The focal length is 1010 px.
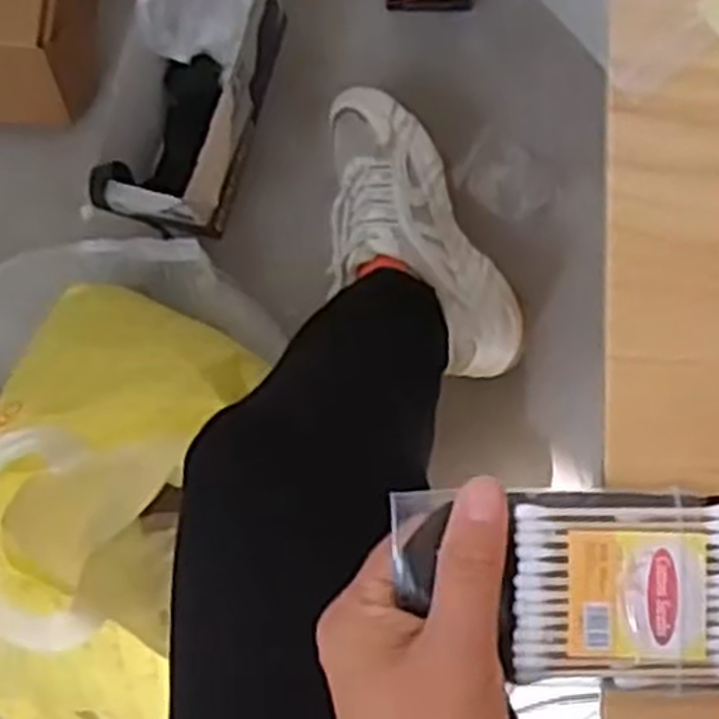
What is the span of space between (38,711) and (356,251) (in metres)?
0.431

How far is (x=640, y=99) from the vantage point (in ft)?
1.121

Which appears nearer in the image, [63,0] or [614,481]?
[614,481]

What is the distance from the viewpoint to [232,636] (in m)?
0.451

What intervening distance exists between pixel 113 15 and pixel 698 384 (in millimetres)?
786

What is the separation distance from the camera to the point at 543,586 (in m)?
0.306

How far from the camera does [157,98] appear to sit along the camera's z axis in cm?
91.6

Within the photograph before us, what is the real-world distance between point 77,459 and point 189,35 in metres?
0.474

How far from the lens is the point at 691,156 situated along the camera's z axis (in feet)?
1.099

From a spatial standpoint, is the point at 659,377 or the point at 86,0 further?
the point at 86,0

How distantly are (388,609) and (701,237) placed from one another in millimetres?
159

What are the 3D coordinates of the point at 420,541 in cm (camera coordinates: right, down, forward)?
(2.0, 5.8, 31.7)

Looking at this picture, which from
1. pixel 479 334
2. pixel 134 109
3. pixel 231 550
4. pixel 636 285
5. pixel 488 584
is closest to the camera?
pixel 488 584

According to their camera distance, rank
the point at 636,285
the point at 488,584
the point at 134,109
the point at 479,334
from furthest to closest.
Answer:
the point at 134,109 → the point at 479,334 → the point at 636,285 → the point at 488,584

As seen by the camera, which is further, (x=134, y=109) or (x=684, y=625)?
(x=134, y=109)

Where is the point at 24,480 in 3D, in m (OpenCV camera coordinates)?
(-0.176, 0.065, 0.540)

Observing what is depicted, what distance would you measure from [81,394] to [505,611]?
41.2 centimetres

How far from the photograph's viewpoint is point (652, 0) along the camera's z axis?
34.9cm

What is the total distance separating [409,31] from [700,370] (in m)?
0.677

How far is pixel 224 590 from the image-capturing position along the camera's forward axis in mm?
456

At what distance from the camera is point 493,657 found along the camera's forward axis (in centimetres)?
29.2

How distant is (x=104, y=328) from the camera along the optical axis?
28.97 inches

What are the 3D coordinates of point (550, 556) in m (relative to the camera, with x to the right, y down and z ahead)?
(0.060, 0.062, 0.308)
